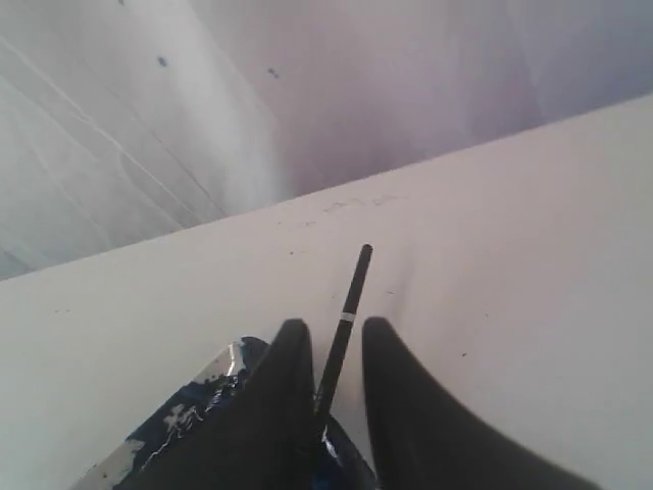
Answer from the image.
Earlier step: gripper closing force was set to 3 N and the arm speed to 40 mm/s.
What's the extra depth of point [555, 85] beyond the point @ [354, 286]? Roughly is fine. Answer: Along the optical axis, point [555, 85] is offset behind the point @ [354, 286] by 105 millimetres.
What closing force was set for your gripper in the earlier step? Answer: 3 N
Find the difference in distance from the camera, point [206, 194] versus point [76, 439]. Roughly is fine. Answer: Point [206, 194] sits deeper in the scene than point [76, 439], by 221 millimetres.
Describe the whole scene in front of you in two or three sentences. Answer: My dark gripper fingers reach in from the bottom of the view, with a slim black rod that has a pale band showing between them. Below and to the left is a glossy dark blue and white item on a white surface with a few small dark marks. Behind the surface is a pale greyish, wrinkled sheet-like backdrop.
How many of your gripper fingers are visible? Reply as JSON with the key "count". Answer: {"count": 2}
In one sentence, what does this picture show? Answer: A dark two-fingered gripper is over a white surface, with a thin black stick-like object between its fingers and a shiny dark and white item nearby.
